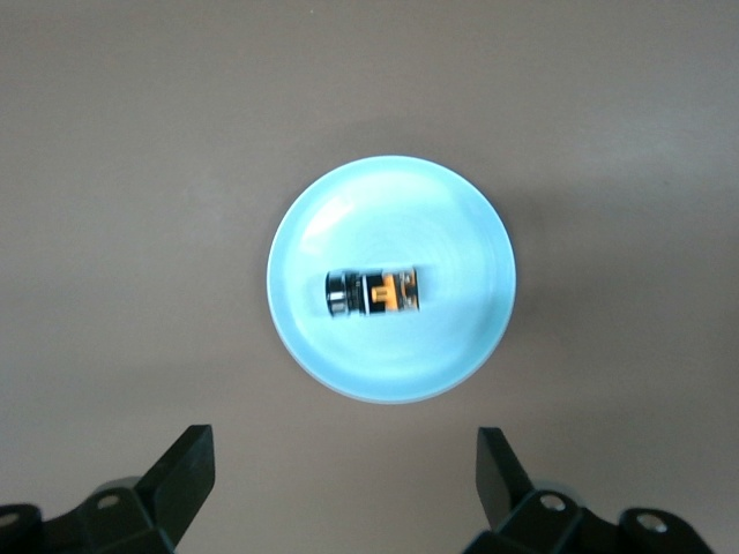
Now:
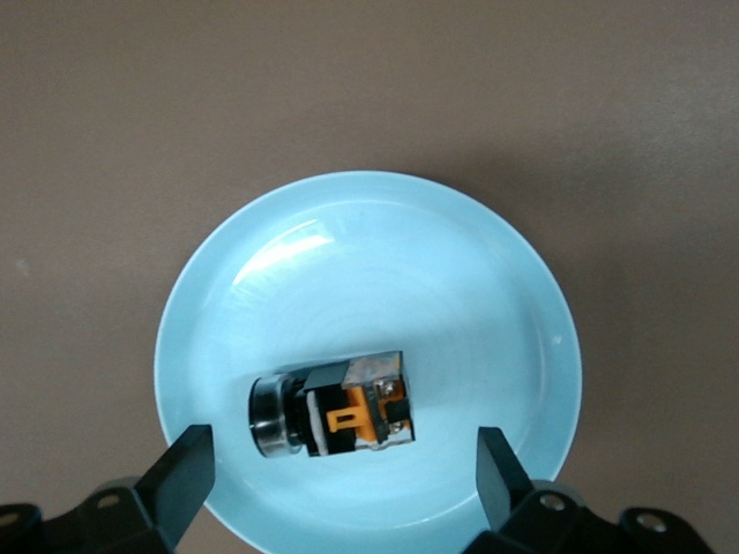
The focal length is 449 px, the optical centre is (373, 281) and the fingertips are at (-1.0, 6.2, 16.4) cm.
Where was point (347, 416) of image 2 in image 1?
[383, 292]
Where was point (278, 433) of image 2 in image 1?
[343, 301]
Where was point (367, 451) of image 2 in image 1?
[392, 314]
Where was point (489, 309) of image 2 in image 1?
[466, 246]
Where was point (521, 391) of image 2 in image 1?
[480, 293]
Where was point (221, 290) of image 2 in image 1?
[307, 220]
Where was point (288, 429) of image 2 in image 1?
[347, 299]
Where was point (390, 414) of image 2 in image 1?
[407, 293]
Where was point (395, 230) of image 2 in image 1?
[416, 193]
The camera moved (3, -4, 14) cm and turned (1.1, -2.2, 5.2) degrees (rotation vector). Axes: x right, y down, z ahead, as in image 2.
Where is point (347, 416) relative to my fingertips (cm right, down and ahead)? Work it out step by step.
Match in image 1: (383, 292)
Lens distortion: small
Corrected for the turn = (383, 292) rotated by (-1.1, 2.2, -5.2) degrees = (402, 299)
Parallax in y = 299 − 416 = -117 px
Pixels from centre = 299 − 281 = 18 px
Depth = (focal length × move down − pixels from centre × move ahead) ÷ parallax = (449 × (-4) − 18 × 14) ÷ (-117) = (-1796 − 252) ÷ (-117) = -2048 ÷ (-117) = 17.5 cm
Right of the camera = (x − centre x) × depth ÷ focal length = (347 − 373) × 17.5 ÷ 449 = -1.0 cm
Down from the camera = (y − centre y) × depth ÷ focal length = (416 − 281) × 17.5 ÷ 449 = 5.3 cm
Offset = (right, down, depth) − fingertips = (-1.0, 5.3, 17.5) − (-1.0, 6.2, 16.4) = (0.0, -0.9, 1.1) cm
Would closing now pinch that exact spot? maybe
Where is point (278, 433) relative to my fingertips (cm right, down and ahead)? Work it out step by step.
Match in image 1: (343, 301)
Lens distortion: small
Corrected for the turn = (343, 301) rotated by (-1.1, 2.2, -5.2) degrees = (363, 311)
Parallax in y = 311 − 433 = -122 px
Pixels from centre = 311 − 281 = 30 px
Depth = (focal length × move down − pixels from centre × move ahead) ÷ parallax = (449 × (-4) − 30 × 14) ÷ (-122) = (-1796 − 420) ÷ (-122) = -2216 ÷ (-122) = 18.2 cm
Right of the camera = (x − centre x) × depth ÷ focal length = (278 − 373) × 18.2 ÷ 449 = -3.9 cm
Down from the camera = (y − centre y) × depth ÷ focal length = (433 − 281) × 18.2 ÷ 449 = 6.2 cm
Offset = (right, down, depth) − fingertips = (-3.9, 6.2, 18.2) − (-1.0, 6.2, 16.4) = (-2.9, 0.0, 1.8) cm
Would closing now pinch that exact spot? no
